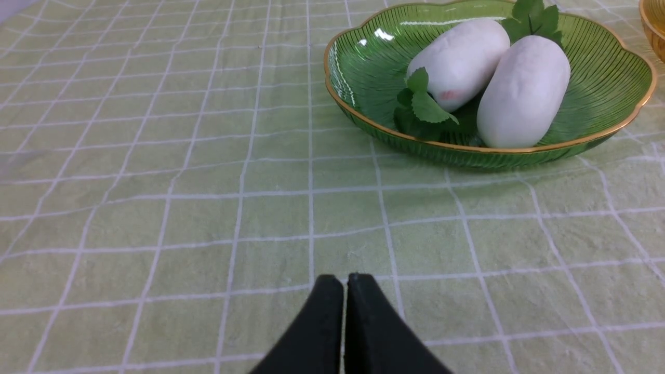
how far away is the spot at (430, 210) from the green plate at (363, 68)
Tell me briefly.
Looks like 16.6 cm.
Is the spot at (202, 91) set back farther from the camera than the spot at (231, 177)? True or false?
true
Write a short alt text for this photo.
A gripper points over a checked cloth towards a gold-rimmed dish holding two pale oblong items and some leaves.
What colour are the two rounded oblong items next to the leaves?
Pale, pinkish white
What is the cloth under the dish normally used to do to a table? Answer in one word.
Cover
If I drew a straight line from the spot at (151, 209) to the spot at (202, 91), how long would it be? Tell me briefly.
It comes to 15.5 cm.
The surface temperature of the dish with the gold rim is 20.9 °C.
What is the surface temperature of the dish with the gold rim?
The surface temperature of the dish is 20.9 °C.
What's the camera depth reading for the green plate at (363, 68)? Tell me briefly.
Depth: 41.1 cm.
